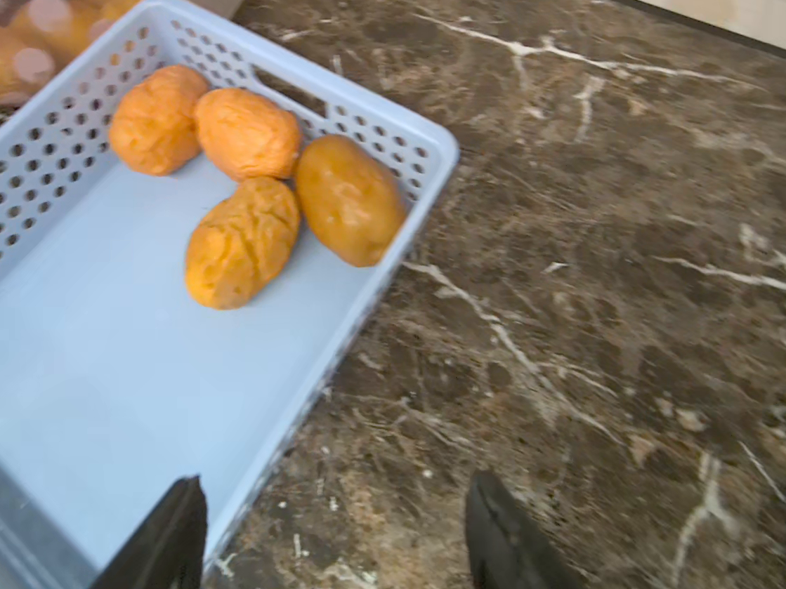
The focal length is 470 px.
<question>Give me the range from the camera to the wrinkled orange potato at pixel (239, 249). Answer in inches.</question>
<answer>11.3 in</answer>
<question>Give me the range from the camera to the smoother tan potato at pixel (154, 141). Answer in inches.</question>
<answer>13.2 in</answer>
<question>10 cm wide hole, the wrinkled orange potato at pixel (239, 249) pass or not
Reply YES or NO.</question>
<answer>YES</answer>
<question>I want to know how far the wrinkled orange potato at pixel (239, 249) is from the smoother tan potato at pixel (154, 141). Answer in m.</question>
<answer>0.110 m</answer>
